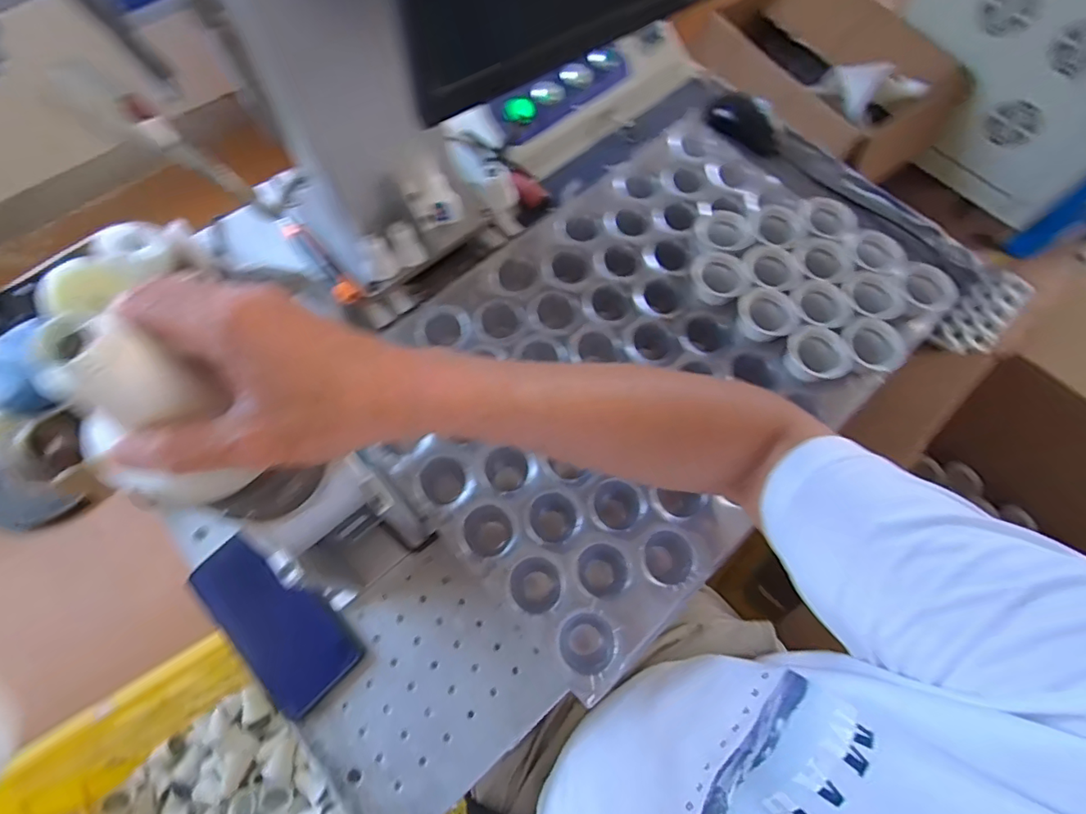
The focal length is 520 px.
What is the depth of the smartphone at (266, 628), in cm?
44.8
